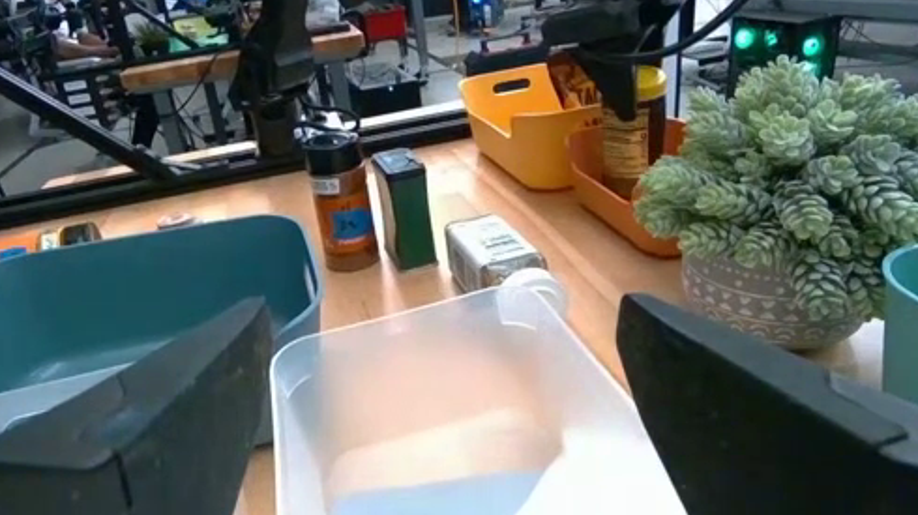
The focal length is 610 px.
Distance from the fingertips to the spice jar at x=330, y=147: 14.1 in.
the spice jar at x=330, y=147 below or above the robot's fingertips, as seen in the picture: Above.
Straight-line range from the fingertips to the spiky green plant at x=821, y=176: 9.8 in.
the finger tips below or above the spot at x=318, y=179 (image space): Below.
